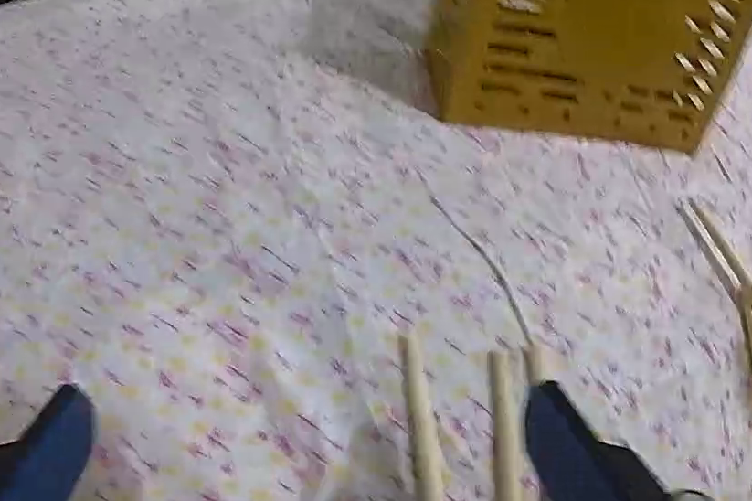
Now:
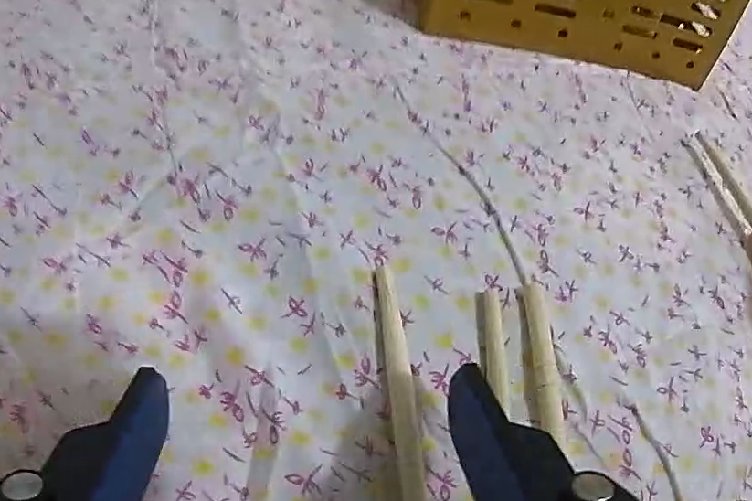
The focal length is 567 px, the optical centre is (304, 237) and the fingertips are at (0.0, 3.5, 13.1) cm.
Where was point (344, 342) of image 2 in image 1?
[378, 395]
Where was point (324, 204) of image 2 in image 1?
[359, 280]
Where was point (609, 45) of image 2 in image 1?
[609, 121]
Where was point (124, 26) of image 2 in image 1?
[181, 121]
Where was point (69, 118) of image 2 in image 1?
[137, 203]
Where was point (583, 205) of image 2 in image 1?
[583, 273]
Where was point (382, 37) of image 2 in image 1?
[406, 128]
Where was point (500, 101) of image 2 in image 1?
[510, 183]
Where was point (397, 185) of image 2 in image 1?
[420, 262]
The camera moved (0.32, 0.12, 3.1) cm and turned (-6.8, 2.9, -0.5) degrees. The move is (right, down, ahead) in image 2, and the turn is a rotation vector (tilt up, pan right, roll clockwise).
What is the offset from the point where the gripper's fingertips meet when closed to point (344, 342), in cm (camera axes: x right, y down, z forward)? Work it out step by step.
Same point in image 1: (378, 395)
Lens distortion: too large to triangulate
Depth ~ 14.2 cm
Right of the camera = (x - centre x) * depth / focal length = (344 - 304) * 14.2 / 567 = 1.0 cm
Down from the camera = (y - centre y) * depth / focal length = (342 - 237) * 14.2 / 567 = 2.6 cm
From the fingertips = (right, down, depth) - fingertips = (1.0, 2.6, 14.2) - (0.0, 3.5, 13.1) = (1.0, -0.9, 1.1) cm
Between the fingers? maybe
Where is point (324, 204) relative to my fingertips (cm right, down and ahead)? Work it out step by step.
Same point in image 1: (359, 280)
Lens distortion: small
With the camera's turn undone = (359, 280) rotated by (6.8, -2.9, 0.5) degrees = (330, 213)
Shift in y = 213 - 204 = 9 px, too small to triangulate
Depth ~ 16.6 cm
Right of the camera = (x - centre x) * depth / focal length = (324 - 304) * 16.6 / 567 = 0.6 cm
Down from the camera = (y - centre y) * depth / focal length = (204 - 237) * 16.6 / 567 = -1.0 cm
From the fingertips = (right, down, depth) - fingertips = (0.6, -1.0, 16.6) - (0.0, 3.5, 13.1) = (0.6, -4.5, 3.5) cm
Between the fingers? no
